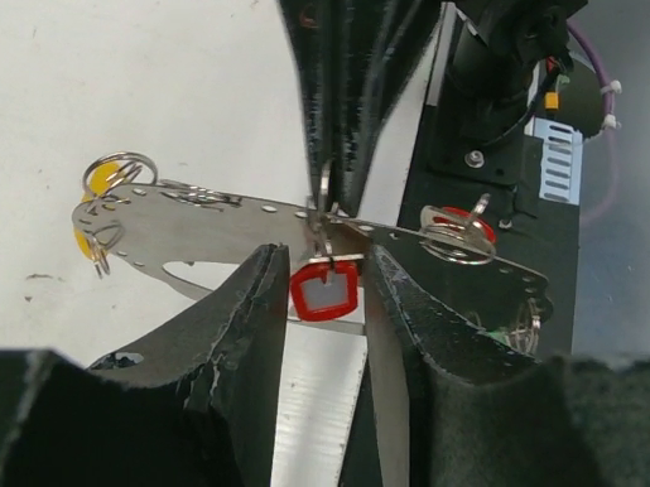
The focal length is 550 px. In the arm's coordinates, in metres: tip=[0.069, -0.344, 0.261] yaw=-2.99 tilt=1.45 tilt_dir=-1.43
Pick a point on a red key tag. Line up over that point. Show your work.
Red key tag: at (325, 294)
Spot straight below the gripper: (321, 285)
Offset right in the picture ≈ 0.001 m
Offset up in the picture ≈ -0.001 m
Picture right, in the arm's axes = (cos(yaw), sin(yaw)) = (cos(-2.99), sin(-2.99)) = (-0.989, -0.151)
Picture up, in the arm's axes = (-sin(yaw), cos(yaw)) = (0.151, -0.989)
Move = offset right · picture right + offset up · picture up = 0.001 · (-0.989, -0.151) + (-0.001) · (0.151, -0.989) = (-0.001, 0.001) m
Goal = tip + move = (0.069, -0.344) + (-0.001, 0.001) = (0.068, -0.343) m
Length of the move = √((-0.001)² + 0.001²) = 0.001 m
Lined up before moving (within 0.02 m)? 0.001 < 0.02, so yes
